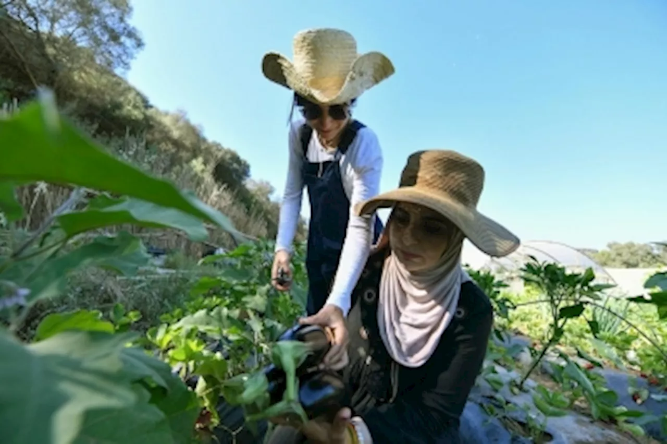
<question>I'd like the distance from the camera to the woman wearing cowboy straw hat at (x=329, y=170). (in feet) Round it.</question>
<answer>6 feet</answer>
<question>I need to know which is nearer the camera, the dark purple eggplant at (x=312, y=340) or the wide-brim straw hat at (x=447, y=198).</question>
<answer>The dark purple eggplant</answer>
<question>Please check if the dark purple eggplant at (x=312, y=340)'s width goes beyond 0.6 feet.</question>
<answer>No</answer>
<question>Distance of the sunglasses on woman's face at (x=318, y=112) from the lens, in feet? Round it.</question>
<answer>6 feet</answer>
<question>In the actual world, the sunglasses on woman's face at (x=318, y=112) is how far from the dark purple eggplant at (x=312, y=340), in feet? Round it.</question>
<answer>3 feet</answer>
